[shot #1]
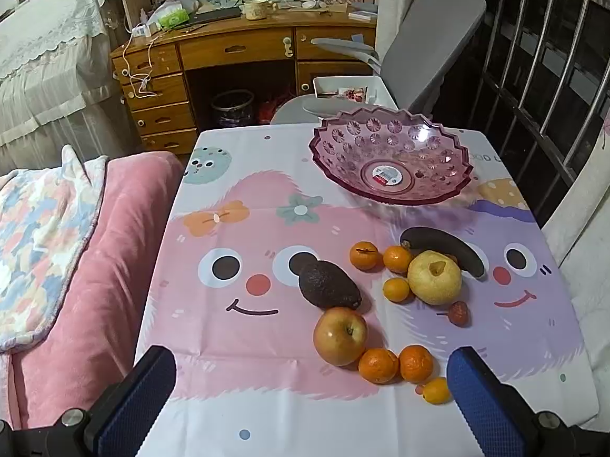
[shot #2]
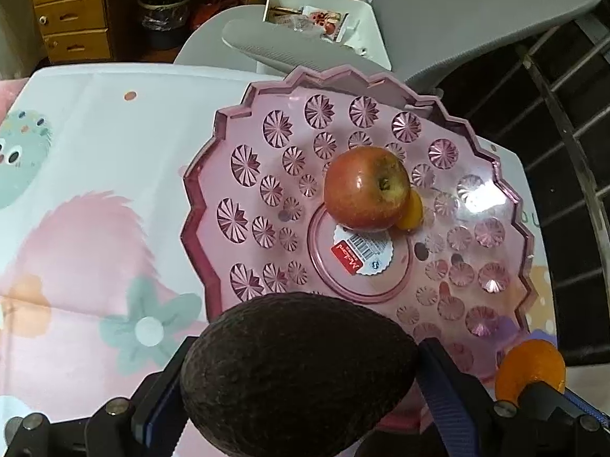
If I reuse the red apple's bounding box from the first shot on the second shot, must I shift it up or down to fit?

up

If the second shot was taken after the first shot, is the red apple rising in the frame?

yes

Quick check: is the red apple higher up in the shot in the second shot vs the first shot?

yes

